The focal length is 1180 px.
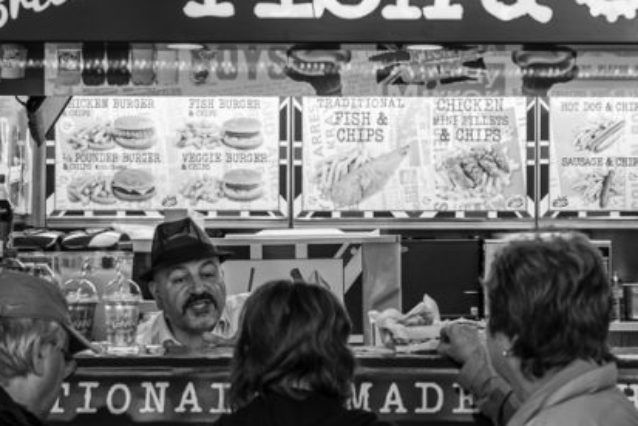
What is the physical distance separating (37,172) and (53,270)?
8.61 ft

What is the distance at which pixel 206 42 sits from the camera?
14.3 ft

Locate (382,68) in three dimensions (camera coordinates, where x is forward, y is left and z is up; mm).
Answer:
(4598, -247, 560)

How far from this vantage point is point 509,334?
2.75m

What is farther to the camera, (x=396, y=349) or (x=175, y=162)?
(x=175, y=162)

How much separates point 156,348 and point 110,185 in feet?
10.8

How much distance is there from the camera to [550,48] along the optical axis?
4312mm

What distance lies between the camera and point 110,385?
165 inches

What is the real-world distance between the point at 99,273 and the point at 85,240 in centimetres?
24

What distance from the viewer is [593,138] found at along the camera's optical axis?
7.72 metres

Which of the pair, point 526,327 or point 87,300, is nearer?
point 526,327

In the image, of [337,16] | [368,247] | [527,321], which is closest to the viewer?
[527,321]

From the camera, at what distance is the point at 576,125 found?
305 inches

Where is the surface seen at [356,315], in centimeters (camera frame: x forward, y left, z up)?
(635, -20, -55)

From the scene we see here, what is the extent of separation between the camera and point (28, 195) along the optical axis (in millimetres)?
7739

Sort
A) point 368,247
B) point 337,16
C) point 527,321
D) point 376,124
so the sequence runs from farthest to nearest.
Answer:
point 376,124 > point 368,247 > point 337,16 > point 527,321

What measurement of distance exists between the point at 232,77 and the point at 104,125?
354 cm

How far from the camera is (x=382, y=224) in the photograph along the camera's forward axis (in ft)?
25.3

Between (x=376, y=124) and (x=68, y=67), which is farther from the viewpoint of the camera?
(x=376, y=124)

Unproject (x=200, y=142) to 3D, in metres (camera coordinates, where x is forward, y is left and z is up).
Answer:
(7.92, 0.78, 0.46)

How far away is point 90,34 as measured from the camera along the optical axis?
441 cm

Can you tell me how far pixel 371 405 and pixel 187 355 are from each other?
0.68 m

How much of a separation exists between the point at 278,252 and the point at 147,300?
1.37 metres
